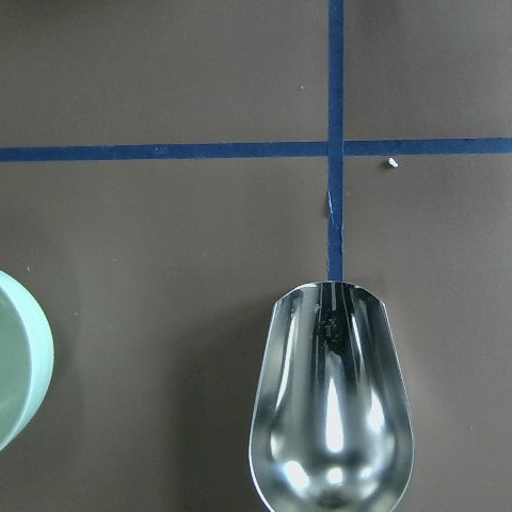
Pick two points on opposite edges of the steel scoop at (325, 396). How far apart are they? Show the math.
True size ≈ 9.1 cm
Edge pixels: (256, 396), (405, 396)
Size in the image = 405 - 256 = 149 px
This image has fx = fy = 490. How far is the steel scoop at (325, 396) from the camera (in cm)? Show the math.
Distance from the camera = focal length × true size / size in the image = 490 × 9.1 / 149 = 29.9 cm
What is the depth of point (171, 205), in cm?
33.8
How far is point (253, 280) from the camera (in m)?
0.334
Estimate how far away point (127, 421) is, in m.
0.339
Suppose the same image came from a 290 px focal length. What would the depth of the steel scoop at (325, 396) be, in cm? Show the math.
Distance from the camera = focal length × true size / size in the image = 290 × 9.1 / 149 = 17.7 cm
